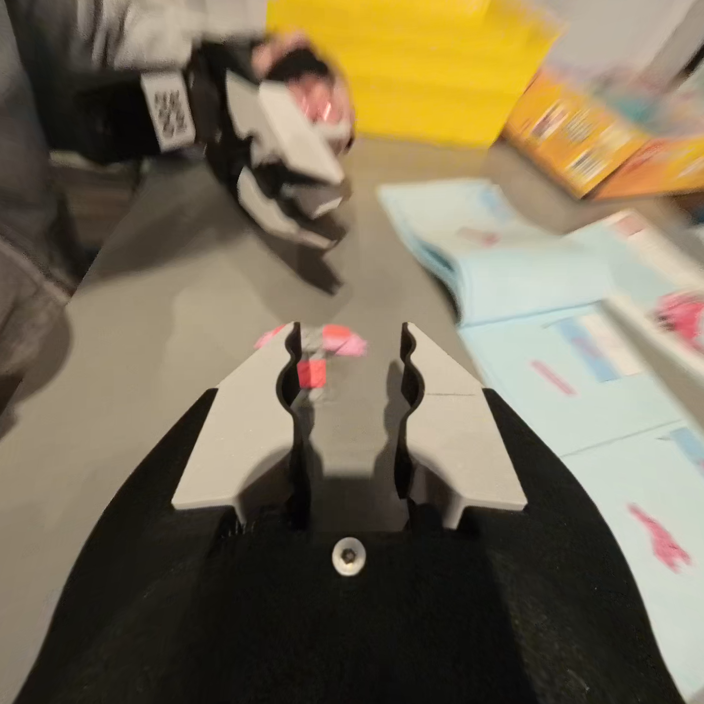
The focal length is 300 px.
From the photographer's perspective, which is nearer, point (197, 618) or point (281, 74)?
point (197, 618)

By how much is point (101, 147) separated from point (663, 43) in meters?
3.896

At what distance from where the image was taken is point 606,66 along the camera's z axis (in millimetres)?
2310

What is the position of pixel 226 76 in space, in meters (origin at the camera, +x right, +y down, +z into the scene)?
(-0.071, -0.157, 0.169)

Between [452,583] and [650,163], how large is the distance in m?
0.462

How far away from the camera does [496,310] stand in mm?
214

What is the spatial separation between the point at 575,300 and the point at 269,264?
0.241 metres

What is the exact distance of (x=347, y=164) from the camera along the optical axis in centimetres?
32.5

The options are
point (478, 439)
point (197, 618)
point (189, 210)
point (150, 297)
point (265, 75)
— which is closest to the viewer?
point (197, 618)

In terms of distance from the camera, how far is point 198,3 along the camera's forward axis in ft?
5.830

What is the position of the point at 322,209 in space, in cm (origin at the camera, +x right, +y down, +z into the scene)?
(-2.1, -10.2, 21.1)

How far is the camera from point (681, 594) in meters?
0.143

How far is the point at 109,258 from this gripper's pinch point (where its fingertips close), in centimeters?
19.8

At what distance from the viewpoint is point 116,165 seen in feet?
0.639

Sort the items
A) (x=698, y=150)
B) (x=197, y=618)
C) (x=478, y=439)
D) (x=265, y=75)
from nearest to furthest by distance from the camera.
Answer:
(x=197, y=618), (x=478, y=439), (x=265, y=75), (x=698, y=150)

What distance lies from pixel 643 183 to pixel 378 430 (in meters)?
0.428

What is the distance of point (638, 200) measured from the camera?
35.1 centimetres

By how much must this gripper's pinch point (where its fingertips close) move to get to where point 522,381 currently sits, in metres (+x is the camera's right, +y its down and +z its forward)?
(0.115, 0.033, 0.046)

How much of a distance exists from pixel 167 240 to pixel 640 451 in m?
0.360

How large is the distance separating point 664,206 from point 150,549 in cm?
54.5

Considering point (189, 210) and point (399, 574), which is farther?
point (189, 210)

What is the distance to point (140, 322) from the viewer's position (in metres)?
0.193

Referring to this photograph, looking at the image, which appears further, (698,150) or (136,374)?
(698,150)

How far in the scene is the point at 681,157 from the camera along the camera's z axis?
320mm

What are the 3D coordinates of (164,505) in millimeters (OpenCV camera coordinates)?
(-39, 32, 62)

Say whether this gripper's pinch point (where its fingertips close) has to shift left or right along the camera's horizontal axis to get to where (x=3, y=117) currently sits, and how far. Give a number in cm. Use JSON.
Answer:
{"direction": "left", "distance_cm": 20.7}

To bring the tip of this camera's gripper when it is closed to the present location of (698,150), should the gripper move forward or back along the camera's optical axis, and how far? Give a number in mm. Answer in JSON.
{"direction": "forward", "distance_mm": 166}
